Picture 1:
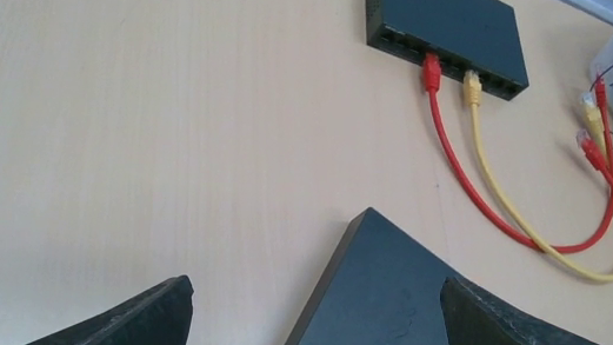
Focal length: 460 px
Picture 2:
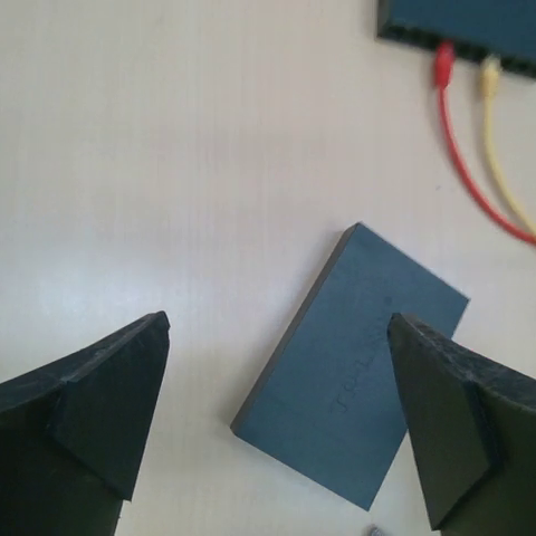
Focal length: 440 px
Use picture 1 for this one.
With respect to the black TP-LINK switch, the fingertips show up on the left side of the frame.
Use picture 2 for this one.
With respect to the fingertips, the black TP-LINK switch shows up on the right side of the frame.
